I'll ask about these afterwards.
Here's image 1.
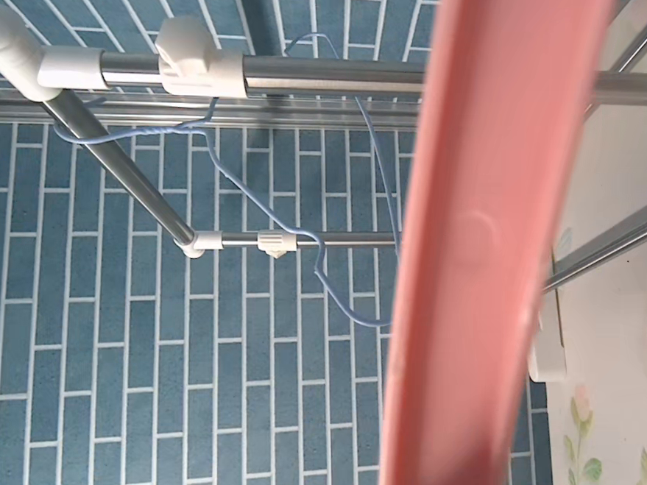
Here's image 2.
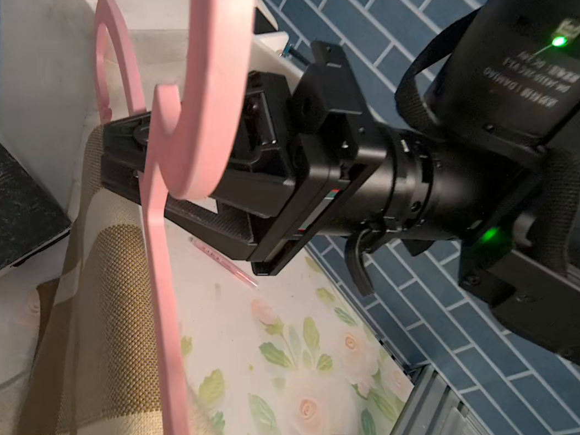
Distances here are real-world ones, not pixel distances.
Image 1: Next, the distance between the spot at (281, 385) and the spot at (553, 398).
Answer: approx 40.5 cm
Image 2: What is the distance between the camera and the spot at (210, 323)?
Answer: Roughly 48.9 cm.
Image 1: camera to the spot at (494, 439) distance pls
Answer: The spot at (494, 439) sits about 5.8 cm away.
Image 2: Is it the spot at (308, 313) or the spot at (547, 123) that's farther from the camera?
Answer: The spot at (308, 313) sits farther back.
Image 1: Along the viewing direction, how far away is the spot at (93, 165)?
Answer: 82.7 cm from the camera.
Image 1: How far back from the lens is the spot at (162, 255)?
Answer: It's 80.3 cm away.
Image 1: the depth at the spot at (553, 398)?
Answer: The depth is 66.4 cm.
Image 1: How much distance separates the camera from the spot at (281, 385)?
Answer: I'd say 76.5 cm.
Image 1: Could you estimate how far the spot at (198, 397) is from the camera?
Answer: The depth is 76.6 cm.
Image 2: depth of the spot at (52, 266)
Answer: Depth: 39.1 cm.
